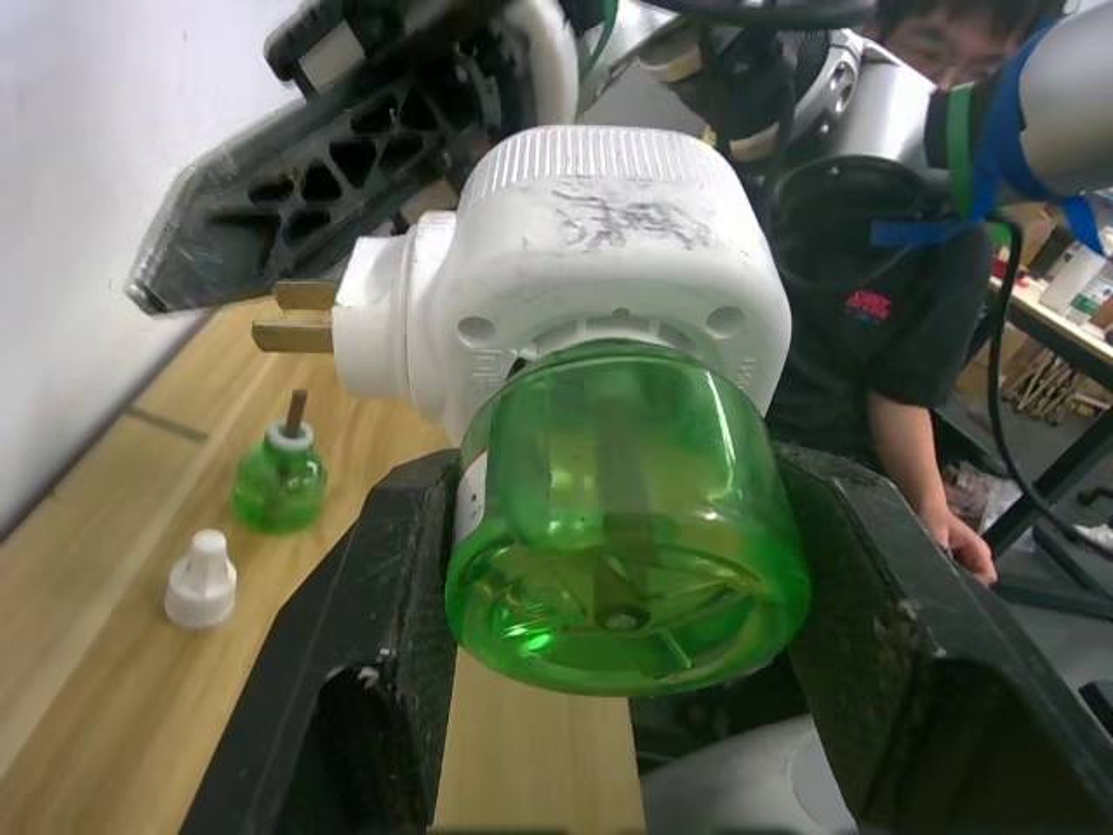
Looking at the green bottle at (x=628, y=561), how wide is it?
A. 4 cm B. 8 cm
A. 4 cm
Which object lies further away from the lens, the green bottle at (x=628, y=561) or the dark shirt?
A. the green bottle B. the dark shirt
B. the dark shirt
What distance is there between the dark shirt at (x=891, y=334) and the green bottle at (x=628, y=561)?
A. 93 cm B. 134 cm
A. 93 cm
